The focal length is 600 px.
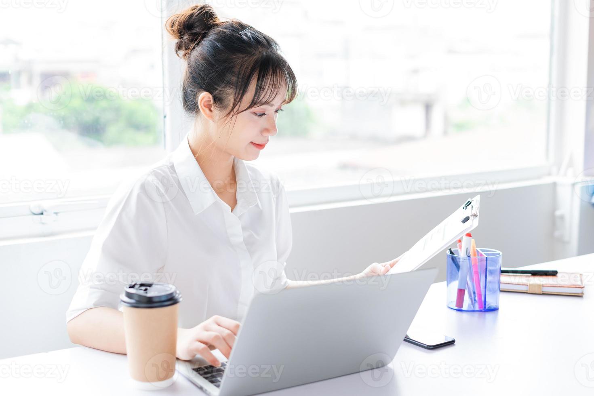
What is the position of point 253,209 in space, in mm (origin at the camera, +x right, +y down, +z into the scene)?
(-110, 31, 1534)

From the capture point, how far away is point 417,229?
2.47 meters

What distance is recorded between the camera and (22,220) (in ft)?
5.76

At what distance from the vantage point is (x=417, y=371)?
100 cm

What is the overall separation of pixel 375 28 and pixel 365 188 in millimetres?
679

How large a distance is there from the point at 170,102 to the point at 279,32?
0.53m

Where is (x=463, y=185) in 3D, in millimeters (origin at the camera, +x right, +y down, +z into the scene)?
(756, -56, 2717)

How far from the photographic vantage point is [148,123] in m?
2.02

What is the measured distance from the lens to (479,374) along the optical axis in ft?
3.23

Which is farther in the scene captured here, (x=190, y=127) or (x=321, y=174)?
(x=321, y=174)

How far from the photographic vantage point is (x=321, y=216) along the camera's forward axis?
2191mm

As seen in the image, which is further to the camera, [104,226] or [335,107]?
[335,107]

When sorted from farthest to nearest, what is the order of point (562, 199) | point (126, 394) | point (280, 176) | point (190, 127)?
1. point (562, 199)
2. point (280, 176)
3. point (190, 127)
4. point (126, 394)

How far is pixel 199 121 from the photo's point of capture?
1473 mm

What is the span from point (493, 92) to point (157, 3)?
1.73 meters

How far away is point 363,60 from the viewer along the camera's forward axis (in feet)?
8.15

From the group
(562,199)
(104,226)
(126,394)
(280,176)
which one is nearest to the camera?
(126,394)

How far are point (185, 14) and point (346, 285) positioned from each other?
0.92 meters

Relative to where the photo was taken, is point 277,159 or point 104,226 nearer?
point 104,226

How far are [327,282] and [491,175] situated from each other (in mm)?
2126

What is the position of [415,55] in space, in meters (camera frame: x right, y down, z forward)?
(0.52, -0.63, 2.64)

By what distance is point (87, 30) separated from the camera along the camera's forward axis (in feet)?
6.10

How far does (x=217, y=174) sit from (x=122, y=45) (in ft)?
2.35
